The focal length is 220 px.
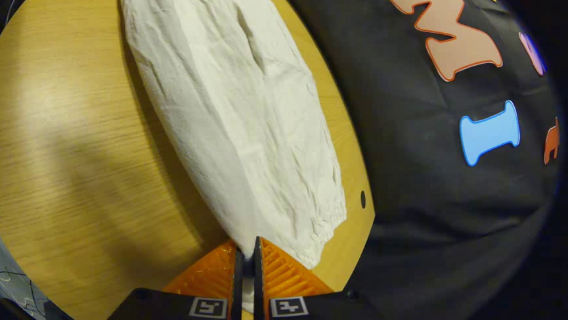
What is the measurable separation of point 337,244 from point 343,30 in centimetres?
68.7

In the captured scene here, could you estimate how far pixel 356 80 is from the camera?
23.69 inches

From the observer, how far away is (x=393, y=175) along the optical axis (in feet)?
2.08

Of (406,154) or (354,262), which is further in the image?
(406,154)

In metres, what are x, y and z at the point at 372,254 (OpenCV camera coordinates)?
(0.386, 0.440, 0.739)

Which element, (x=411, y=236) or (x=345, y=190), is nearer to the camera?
(x=345, y=190)

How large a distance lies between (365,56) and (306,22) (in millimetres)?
261

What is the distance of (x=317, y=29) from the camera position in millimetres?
596

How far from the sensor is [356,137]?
25.84 inches

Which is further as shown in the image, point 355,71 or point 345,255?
point 355,71

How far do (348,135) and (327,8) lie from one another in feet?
1.66

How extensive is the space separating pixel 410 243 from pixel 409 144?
431 millimetres

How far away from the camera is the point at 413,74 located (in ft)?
1.62

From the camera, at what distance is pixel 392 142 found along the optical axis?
0.61 metres

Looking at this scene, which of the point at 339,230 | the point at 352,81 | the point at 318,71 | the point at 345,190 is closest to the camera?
the point at 339,230

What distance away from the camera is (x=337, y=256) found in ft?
1.20

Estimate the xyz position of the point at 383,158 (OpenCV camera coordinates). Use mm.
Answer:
(329, -4, 639)

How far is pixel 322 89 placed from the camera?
50.5 cm

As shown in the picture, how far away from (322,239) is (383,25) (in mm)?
676

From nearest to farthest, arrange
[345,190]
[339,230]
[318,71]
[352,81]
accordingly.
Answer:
1. [339,230]
2. [345,190]
3. [318,71]
4. [352,81]

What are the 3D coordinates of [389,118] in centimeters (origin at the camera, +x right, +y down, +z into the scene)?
(33.5, -13.9, 58.6)

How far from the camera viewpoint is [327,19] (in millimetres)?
557

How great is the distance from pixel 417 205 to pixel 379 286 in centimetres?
34.9
